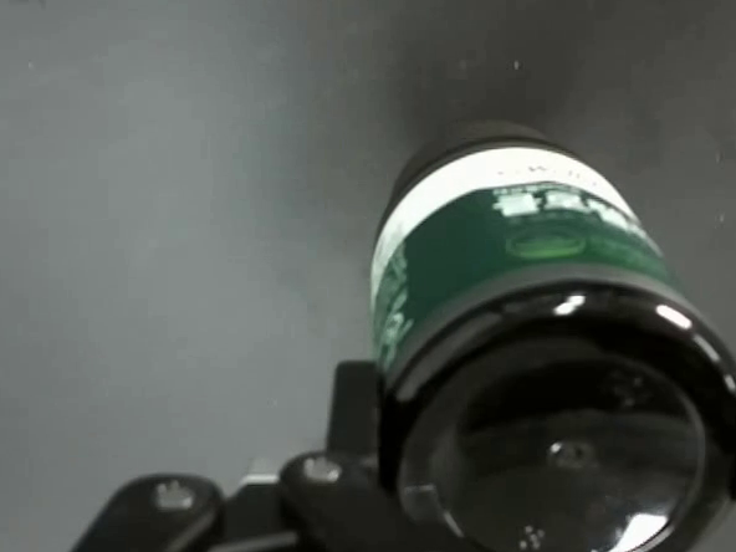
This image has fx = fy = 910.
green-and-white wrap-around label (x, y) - 480,239
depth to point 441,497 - 15.1 cm.
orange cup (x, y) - Not in view.
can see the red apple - No.
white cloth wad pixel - No white cloth wad in view.
